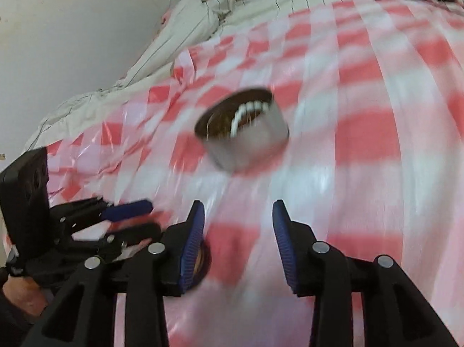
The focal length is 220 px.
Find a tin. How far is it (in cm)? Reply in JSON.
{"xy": [243, 137], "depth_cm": 20.6}
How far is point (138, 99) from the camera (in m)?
0.506
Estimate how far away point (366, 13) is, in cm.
31.4
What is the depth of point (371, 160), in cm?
14.7
